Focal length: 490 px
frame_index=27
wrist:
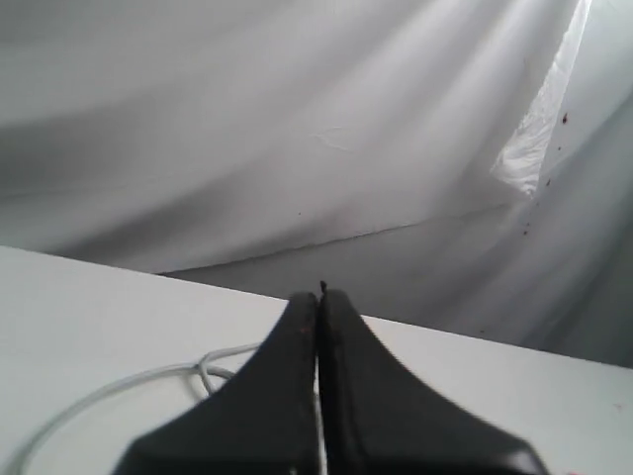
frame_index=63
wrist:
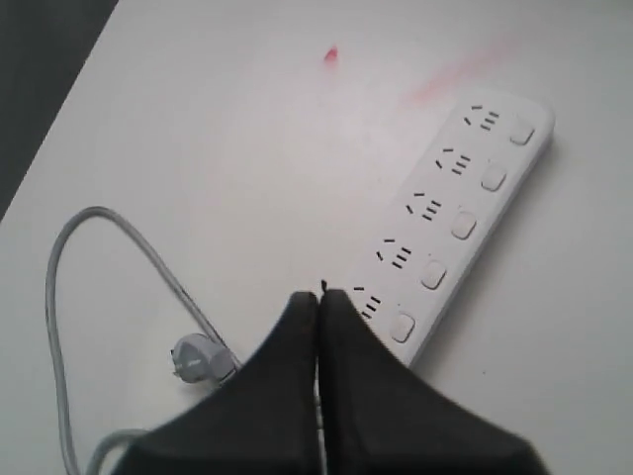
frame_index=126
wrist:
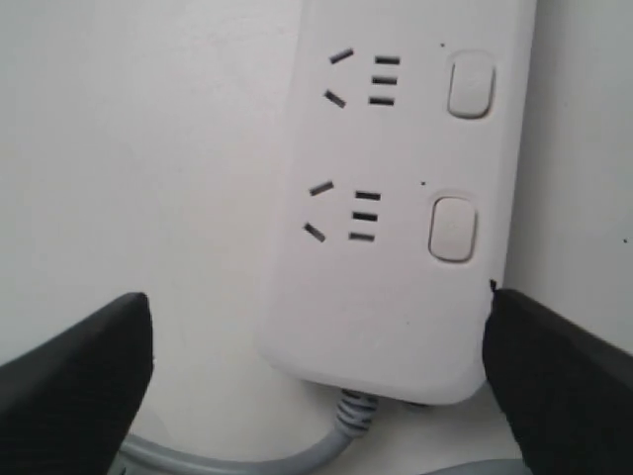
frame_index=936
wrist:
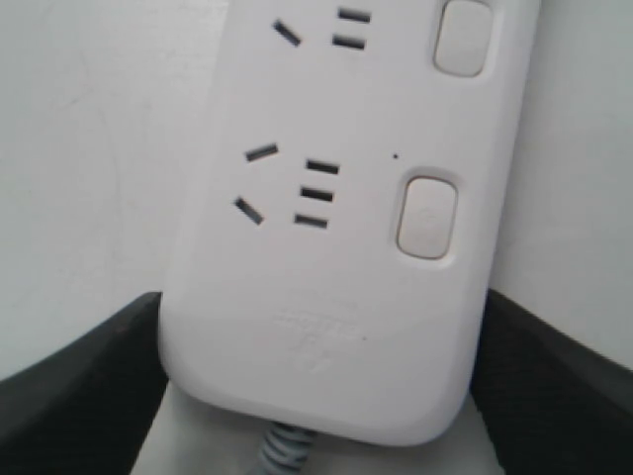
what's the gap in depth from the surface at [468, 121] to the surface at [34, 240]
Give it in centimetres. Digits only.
3.2

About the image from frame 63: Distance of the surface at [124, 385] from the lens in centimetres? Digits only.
40.4

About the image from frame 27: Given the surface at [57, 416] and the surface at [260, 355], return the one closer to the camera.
surface at [260, 355]

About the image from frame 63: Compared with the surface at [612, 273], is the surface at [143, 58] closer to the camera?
No.

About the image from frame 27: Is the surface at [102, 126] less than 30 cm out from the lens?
No.

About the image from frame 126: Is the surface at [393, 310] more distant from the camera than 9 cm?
Yes.

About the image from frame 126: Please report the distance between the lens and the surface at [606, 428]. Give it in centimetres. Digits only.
7.6

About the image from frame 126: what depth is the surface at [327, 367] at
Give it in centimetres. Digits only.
13.6

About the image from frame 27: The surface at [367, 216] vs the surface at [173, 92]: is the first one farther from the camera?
Yes.

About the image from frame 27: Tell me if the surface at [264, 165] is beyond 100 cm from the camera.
No.

